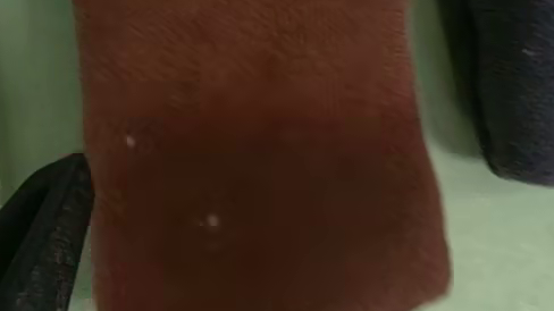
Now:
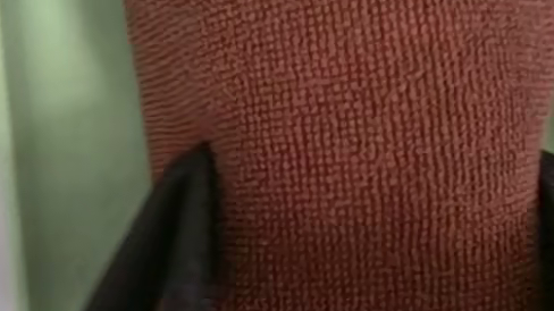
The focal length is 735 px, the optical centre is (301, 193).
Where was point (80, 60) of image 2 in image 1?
out of view
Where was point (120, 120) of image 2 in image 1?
[69, 33]
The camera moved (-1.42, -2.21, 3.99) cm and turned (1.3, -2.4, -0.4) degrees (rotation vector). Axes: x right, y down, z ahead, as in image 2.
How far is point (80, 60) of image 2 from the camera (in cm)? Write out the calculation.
In image 1: out of view, so can't triangulate
Estimated depth ~ 14.8 cm
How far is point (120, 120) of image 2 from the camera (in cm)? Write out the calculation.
In image 1: (69, 33)
Lens distortion: small
With the camera's turn undone = (69, 33) rotated by (-1.3, 2.4, 0.4) degrees = (104, 51)
Parallax in y = 51 - 120 = -69 px
Pixels from centre = 51 - 193 = -142 px
Depth = (focal length * move down - pixels from centre * move ahead) / parallax = (735 * (-2.21) - (-142) * 3.99) / (-69) = (-1624.35 - (-566.58)) / (-69) = -1057.77 / (-69) = 15.3 cm
